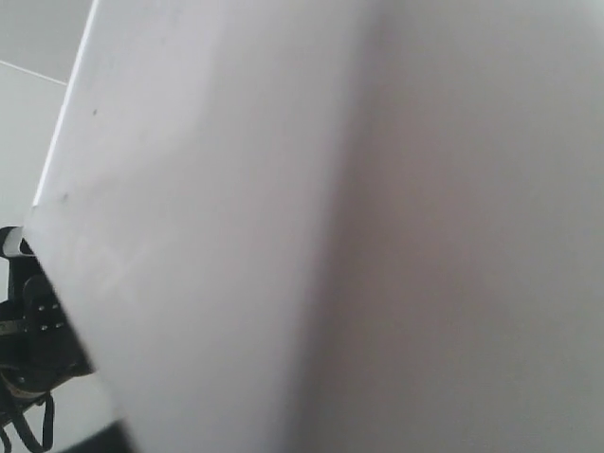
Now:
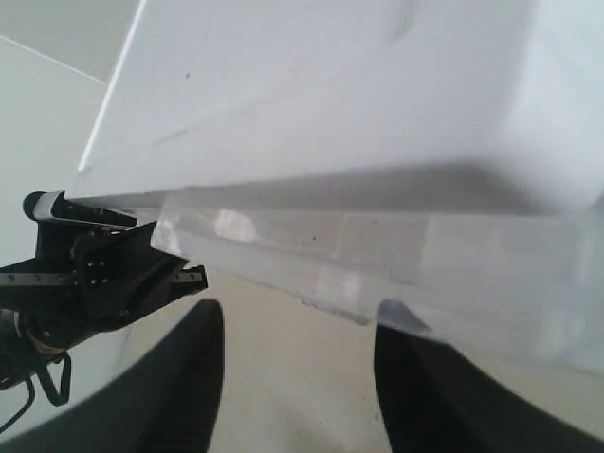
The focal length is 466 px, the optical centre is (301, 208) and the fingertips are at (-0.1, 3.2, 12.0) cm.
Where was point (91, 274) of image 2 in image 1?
[41, 319]
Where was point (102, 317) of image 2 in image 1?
[58, 366]
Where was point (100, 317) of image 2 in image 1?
[56, 367]
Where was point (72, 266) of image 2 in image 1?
[23, 312]
